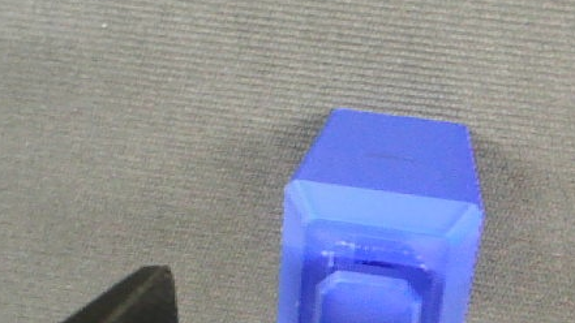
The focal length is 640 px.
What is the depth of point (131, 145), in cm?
22.8
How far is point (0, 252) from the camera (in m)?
0.248
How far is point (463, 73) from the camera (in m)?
0.208
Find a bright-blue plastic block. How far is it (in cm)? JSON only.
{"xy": [381, 227], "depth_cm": 14.3}
